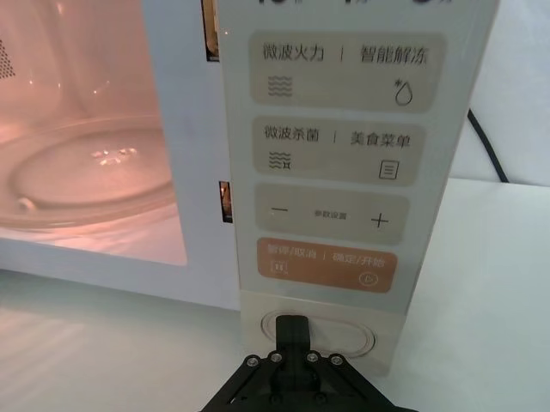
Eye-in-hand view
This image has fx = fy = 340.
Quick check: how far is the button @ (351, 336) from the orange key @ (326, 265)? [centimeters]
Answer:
4.6
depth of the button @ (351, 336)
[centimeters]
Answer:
16.6
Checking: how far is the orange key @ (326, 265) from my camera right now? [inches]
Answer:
5.8
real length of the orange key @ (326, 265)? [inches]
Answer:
2.3
